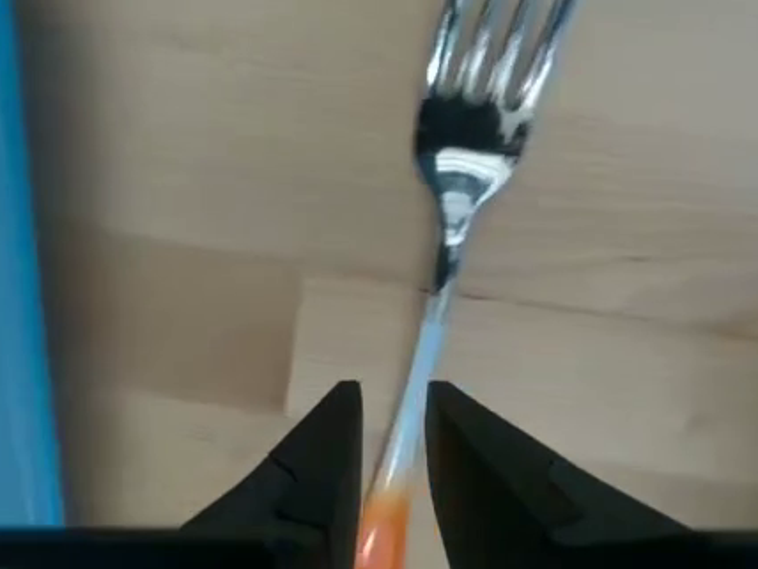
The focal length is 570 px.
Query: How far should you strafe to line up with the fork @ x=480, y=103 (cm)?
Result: 2.2 cm right, approximately.
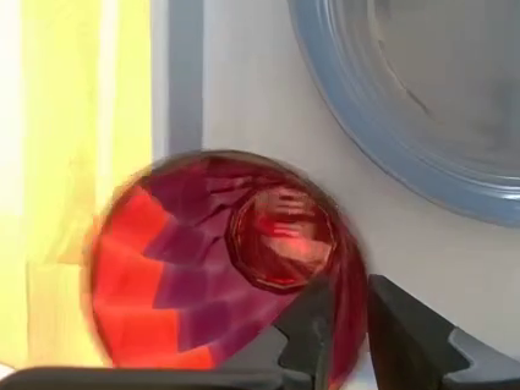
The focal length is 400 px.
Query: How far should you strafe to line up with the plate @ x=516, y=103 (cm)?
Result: 10.4 cm right, approximately.
